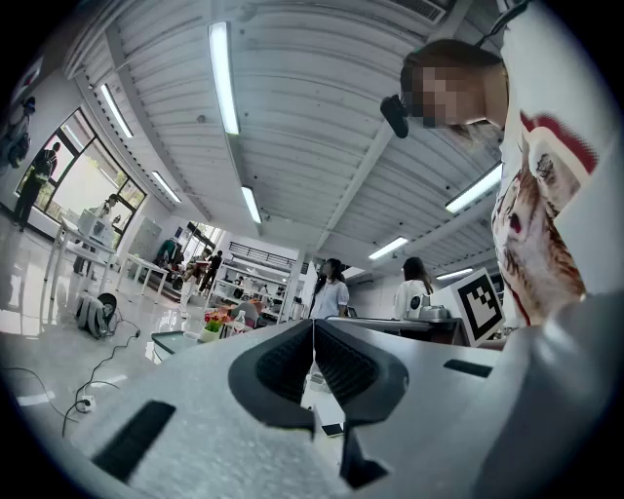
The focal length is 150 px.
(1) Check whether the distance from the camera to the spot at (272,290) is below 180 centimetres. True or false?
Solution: False.
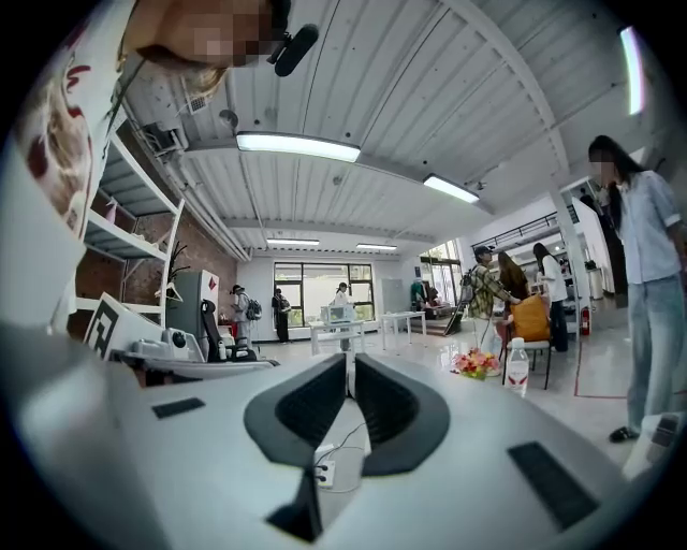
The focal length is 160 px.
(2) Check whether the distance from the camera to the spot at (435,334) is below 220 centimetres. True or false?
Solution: False.
